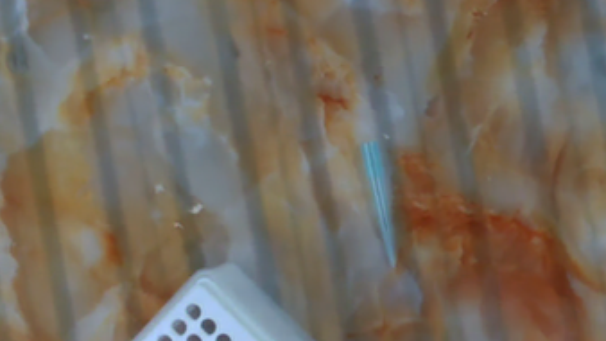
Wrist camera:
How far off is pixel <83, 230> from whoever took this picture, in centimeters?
Pixel <83, 230> lies at roughly 48 cm from the camera.
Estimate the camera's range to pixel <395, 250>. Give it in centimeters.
The distance between the lens and pixel <395, 250> is 45 cm.
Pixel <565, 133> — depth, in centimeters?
The camera sees pixel <565, 133> at a depth of 43 cm.
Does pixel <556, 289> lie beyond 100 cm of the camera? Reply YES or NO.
NO.
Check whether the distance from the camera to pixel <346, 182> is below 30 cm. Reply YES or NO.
NO.
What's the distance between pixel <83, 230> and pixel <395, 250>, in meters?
The estimated distance from pixel <395, 250> to pixel <83, 230> is 0.18 m.
